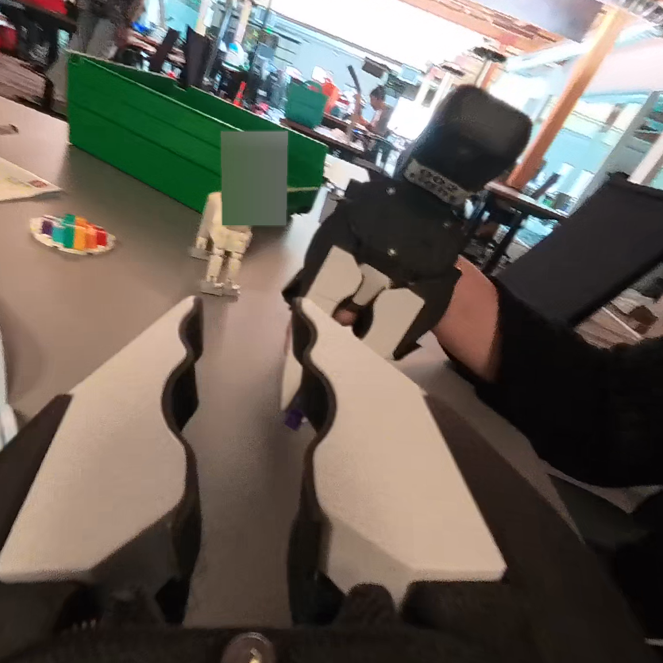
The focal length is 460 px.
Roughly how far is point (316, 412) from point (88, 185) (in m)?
0.471

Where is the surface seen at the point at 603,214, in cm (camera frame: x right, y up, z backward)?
(55.0, 24.3, -109.7)

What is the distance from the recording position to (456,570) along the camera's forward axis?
66 millimetres

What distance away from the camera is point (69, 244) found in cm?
32.5

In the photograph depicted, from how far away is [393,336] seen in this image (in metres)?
0.279

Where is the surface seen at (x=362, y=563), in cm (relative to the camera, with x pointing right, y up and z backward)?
(0.4, -3.4, -6.8)

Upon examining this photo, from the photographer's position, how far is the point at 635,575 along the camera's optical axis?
0.302m

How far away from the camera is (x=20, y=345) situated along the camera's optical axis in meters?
0.221

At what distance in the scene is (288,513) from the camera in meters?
0.210

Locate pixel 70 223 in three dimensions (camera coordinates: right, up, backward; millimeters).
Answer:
(-211, 86, -342)

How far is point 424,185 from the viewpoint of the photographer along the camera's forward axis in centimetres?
30.0

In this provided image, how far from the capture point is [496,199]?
4.622 metres

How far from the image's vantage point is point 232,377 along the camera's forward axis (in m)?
0.282
